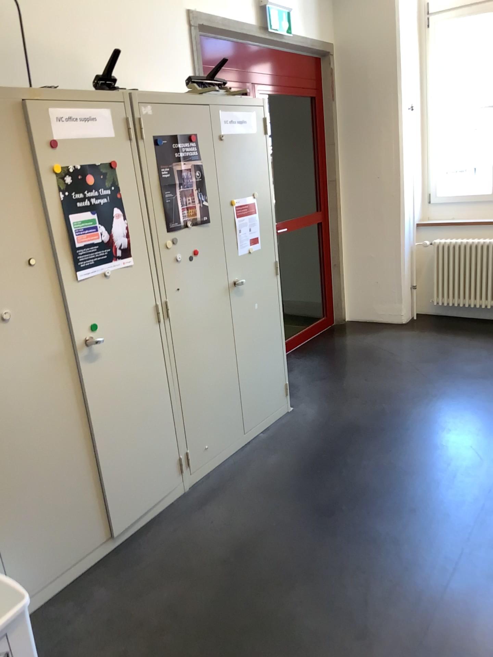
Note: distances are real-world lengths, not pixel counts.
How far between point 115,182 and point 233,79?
6.23ft

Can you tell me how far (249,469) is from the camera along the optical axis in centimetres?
289

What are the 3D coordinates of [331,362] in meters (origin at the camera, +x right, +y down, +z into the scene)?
(0.68, 0.32, 4.31)

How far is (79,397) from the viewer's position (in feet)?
7.23

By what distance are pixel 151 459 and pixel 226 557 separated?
0.59m

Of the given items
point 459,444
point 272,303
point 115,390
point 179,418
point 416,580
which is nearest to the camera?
point 416,580

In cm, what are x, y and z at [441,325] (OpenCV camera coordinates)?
(177, 4, 489)

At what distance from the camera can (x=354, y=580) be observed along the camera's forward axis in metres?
2.06

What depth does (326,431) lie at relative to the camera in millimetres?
3223

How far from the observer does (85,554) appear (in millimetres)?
2303

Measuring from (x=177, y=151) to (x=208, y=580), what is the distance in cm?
186

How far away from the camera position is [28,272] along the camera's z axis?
6.43ft

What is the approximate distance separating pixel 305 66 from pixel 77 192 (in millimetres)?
3044

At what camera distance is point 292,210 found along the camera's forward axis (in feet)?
15.9

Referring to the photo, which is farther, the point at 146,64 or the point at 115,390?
the point at 146,64

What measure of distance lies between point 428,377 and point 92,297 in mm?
2569

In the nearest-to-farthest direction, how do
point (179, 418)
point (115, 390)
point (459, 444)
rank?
point (115, 390)
point (179, 418)
point (459, 444)

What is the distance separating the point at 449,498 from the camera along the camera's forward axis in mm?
2488

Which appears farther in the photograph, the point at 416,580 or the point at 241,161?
the point at 241,161

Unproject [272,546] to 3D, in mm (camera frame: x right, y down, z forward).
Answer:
(113, 951, 2291)

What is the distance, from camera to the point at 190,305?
2725 millimetres

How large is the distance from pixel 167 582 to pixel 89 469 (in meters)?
0.55

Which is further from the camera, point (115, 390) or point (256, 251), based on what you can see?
point (256, 251)
